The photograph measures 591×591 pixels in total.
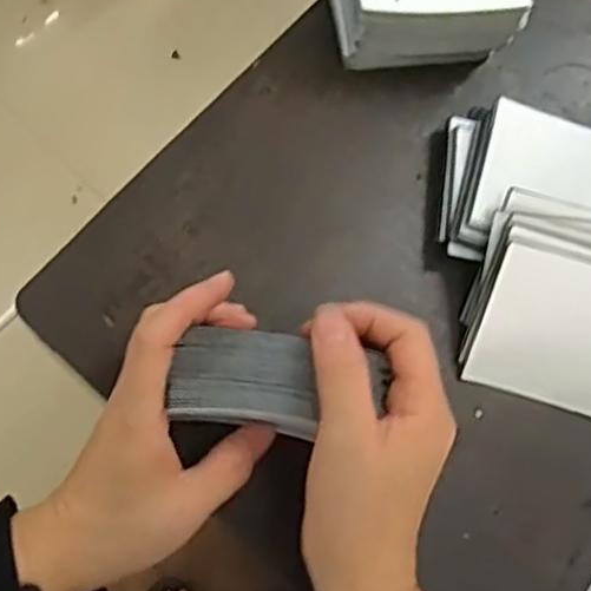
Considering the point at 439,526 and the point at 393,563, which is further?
the point at 439,526

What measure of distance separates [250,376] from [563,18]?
0.34 metres

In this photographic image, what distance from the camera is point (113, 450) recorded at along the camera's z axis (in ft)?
1.11

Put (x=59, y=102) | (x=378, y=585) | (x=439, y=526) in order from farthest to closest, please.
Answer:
(x=59, y=102)
(x=439, y=526)
(x=378, y=585)

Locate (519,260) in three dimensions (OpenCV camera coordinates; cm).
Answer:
(12.0, -2.1, 43.0)

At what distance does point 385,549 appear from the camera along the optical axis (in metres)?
0.34

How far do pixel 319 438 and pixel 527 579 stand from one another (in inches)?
6.70

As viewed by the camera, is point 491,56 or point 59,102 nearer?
point 491,56

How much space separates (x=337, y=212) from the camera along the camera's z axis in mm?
466

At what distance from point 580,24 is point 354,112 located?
0.17 metres

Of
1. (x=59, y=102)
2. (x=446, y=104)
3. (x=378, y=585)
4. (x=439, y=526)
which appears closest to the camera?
(x=378, y=585)

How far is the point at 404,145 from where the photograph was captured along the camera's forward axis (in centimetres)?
48.3

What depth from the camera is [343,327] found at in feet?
1.15

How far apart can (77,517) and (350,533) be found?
4.68 inches

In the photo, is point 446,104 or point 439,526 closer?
point 439,526

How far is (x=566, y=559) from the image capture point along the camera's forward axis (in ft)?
1.44

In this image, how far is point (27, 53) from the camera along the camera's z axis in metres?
1.55

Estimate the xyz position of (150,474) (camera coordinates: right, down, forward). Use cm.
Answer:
(-6.5, 7.8, 33.9)

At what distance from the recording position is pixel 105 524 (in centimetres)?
33.7

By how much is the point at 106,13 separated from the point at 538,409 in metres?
1.48

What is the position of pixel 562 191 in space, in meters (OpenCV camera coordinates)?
(0.154, -0.063, 0.459)

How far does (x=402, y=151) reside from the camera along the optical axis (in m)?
0.48
